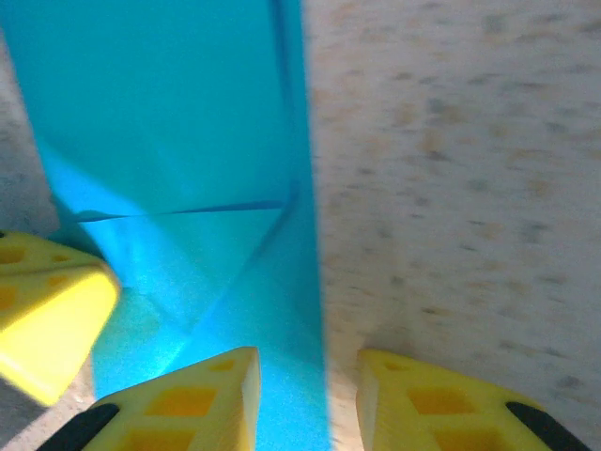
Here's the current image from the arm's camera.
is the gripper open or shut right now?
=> it's open, with a gap between the two fingertips.
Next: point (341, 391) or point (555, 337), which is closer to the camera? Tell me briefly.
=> Point (555, 337) is the nearer one.
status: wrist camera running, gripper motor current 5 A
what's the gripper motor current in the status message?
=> 5 A
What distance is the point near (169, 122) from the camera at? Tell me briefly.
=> That's 3.9 inches.
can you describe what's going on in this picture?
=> a bright blue sheet of something like paper or cloth lies on a pale speckled surface. two yellow gripper fingers reach in from the bottom, and another yellow piece pokes in from the left.
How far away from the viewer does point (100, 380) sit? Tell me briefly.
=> About 5.8 inches.
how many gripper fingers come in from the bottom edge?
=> two
